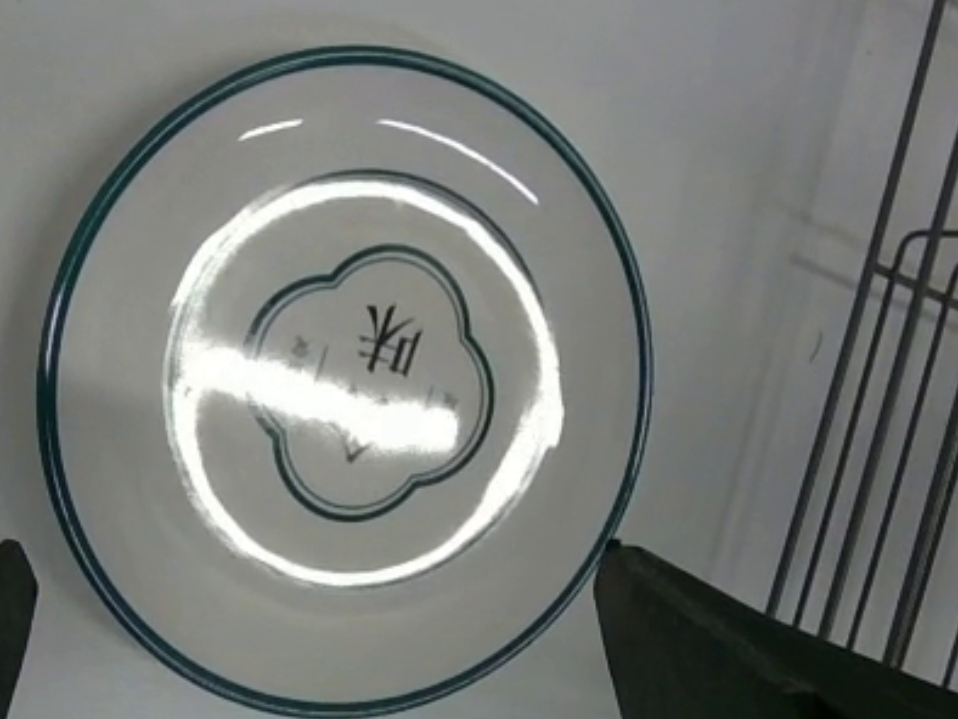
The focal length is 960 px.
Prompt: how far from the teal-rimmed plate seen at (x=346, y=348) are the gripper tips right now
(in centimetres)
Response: About 12.4 centimetres

